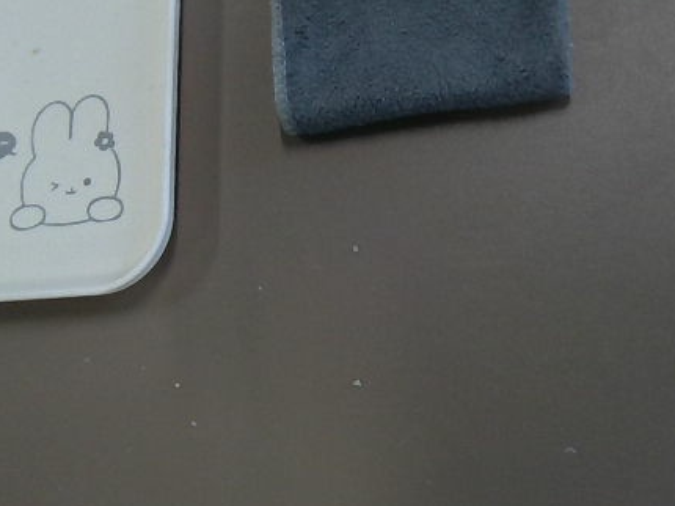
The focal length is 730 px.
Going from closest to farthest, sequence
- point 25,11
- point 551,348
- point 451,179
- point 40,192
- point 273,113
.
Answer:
point 551,348 → point 451,179 → point 273,113 → point 40,192 → point 25,11

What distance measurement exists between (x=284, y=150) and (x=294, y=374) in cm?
10.0

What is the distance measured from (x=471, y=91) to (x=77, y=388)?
21.6cm

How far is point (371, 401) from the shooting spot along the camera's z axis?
0.292m

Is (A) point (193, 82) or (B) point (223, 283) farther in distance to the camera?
(A) point (193, 82)

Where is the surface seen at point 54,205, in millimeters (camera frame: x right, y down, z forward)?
(-134, -22, 353)

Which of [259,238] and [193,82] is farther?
[193,82]

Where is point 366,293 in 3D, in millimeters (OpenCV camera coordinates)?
(12, 17, 303)

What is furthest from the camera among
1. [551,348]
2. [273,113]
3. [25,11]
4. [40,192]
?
[25,11]

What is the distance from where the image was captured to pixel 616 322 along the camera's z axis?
27.2cm

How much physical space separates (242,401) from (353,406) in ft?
0.160

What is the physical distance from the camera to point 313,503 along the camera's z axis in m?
0.290

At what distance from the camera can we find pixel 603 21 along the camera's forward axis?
29.9cm

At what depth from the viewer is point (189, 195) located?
1.102ft

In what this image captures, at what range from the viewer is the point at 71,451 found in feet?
1.066

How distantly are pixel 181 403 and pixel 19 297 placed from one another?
9.3 cm

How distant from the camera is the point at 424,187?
0.305m

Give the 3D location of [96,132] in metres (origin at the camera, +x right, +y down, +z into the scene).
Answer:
(-0.114, -0.057, 0.355)

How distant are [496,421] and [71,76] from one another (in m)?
0.261

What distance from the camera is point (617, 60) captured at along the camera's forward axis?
0.963ft

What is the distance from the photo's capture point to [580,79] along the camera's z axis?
296mm

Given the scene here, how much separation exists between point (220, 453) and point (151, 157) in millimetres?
139

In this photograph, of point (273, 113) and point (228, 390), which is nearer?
point (228, 390)
